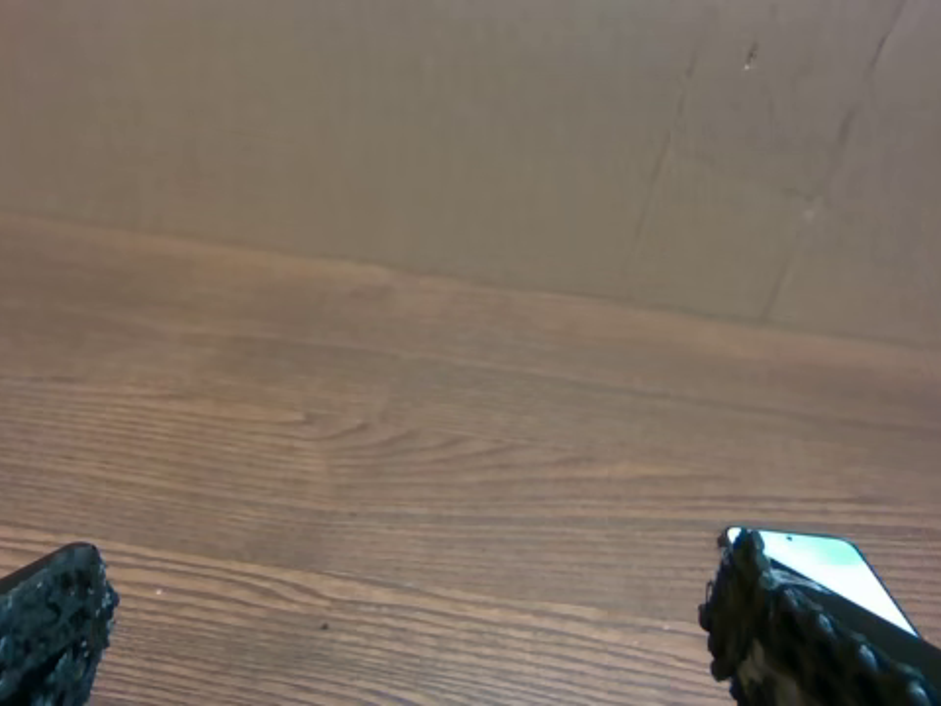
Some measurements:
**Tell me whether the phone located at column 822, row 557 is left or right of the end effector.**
right

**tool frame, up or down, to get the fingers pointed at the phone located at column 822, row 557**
down

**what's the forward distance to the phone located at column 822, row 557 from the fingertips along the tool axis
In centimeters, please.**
18.6

